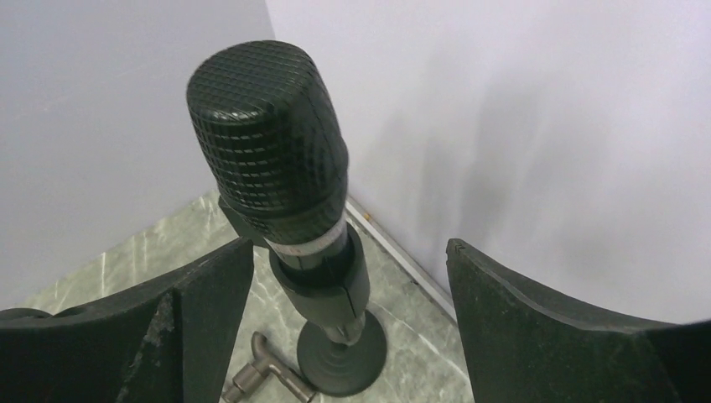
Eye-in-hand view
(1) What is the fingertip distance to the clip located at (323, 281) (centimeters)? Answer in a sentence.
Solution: From the end effector fingertips to the clip located at (323, 281) it is 2.3 cm.
